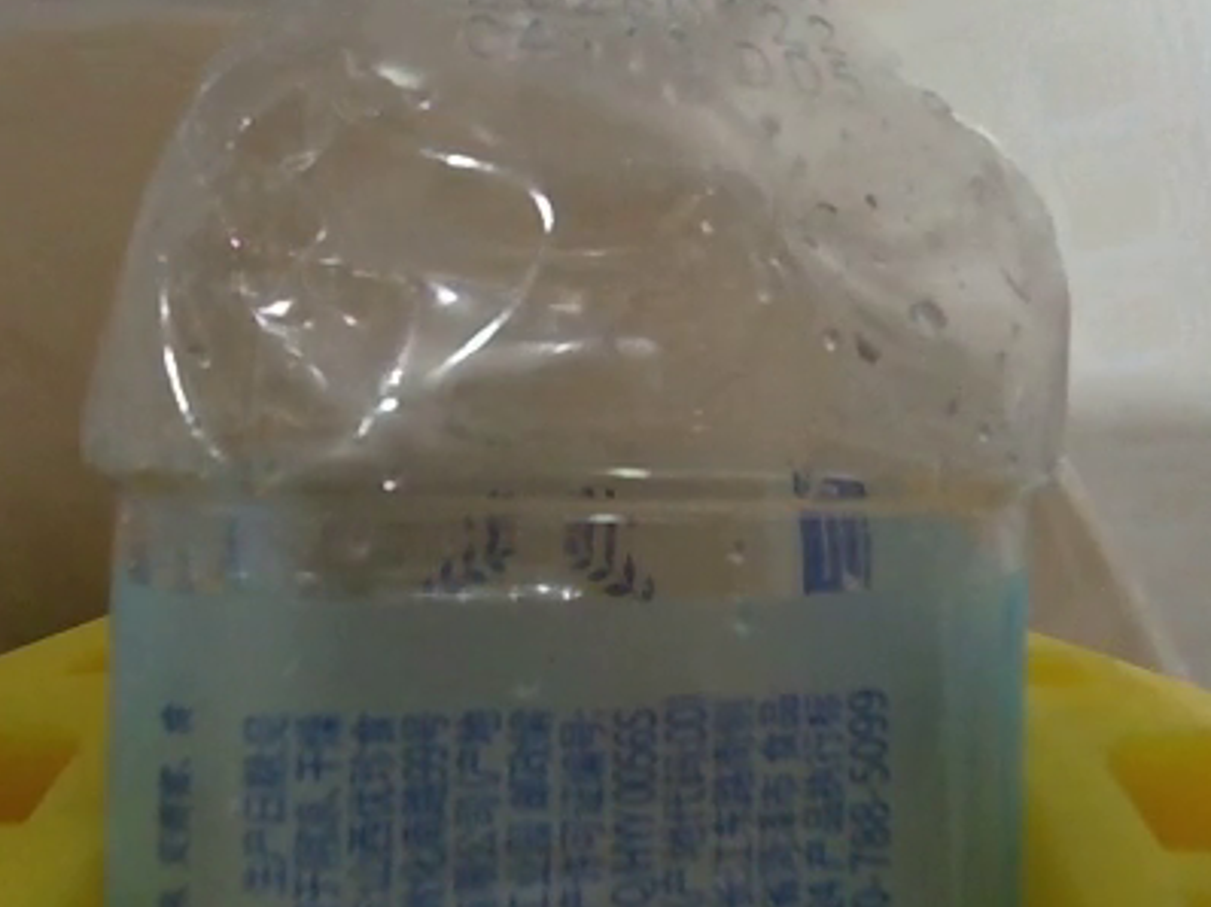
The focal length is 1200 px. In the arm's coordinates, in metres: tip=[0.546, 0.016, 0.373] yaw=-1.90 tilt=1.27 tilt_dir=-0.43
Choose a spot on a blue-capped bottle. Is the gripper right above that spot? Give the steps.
Blue-capped bottle: at (582, 388)
Where the gripper would land: (573, 670)
Error right in the picture ≈ -0.012 m
Error up in the picture ≈ -0.003 m
Picture right, in the arm's axes = (cos(yaw), sin(yaw)) = (cos(-1.90), sin(-1.90)) = (-0.323, -0.946)
Picture up, in the arm's axes = (-sin(yaw), cos(yaw)) = (0.946, -0.323)
Move = error right × picture right + error up × picture up = -0.012 × (-0.323, -0.946) + (-0.003) × (0.946, -0.323) = (0.001, 0.012) m
Goal = tip + move = (0.546, 0.016) + (0.001, 0.012) = (0.547, 0.028) m
Length of the move = √(0.001² + 0.012²) = 0.012 m
Lined up (within 0.02 m)? 0.012 < 0.02, so yes
